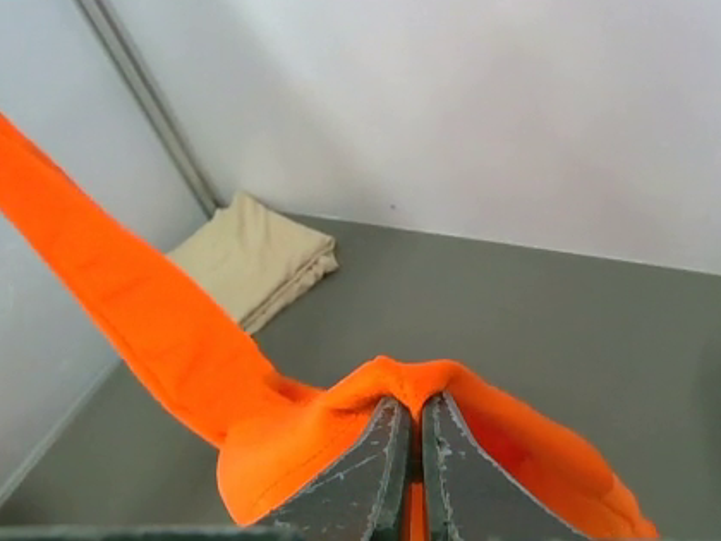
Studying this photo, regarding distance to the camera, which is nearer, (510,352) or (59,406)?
(510,352)

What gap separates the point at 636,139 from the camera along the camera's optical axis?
678 mm

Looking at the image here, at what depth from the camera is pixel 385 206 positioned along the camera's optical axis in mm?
953

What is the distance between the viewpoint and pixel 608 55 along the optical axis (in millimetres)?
630

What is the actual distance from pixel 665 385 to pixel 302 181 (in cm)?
57.7

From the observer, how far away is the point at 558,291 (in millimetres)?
796

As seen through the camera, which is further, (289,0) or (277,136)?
(277,136)

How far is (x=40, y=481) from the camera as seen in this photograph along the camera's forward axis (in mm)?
832

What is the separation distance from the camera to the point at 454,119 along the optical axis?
781 mm

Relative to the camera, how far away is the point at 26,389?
935 millimetres

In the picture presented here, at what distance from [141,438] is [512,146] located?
0.560 m

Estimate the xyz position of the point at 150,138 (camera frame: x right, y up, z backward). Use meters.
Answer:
(-0.306, 0.193, -1.040)

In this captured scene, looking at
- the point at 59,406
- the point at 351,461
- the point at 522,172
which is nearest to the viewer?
the point at 351,461

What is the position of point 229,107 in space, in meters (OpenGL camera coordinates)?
(-0.177, 0.222, -0.960)

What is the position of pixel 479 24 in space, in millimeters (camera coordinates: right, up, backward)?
(120, 245, -676)

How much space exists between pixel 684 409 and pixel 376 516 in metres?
0.655

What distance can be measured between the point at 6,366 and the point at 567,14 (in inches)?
31.33

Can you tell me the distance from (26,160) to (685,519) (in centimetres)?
58.2

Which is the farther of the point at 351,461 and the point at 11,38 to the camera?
the point at 11,38

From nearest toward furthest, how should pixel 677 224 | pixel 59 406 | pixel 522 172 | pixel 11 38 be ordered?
pixel 677 224
pixel 522 172
pixel 11 38
pixel 59 406

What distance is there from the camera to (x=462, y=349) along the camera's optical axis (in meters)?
0.778

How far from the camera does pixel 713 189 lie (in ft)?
2.205

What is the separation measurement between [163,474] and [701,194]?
2.200 ft
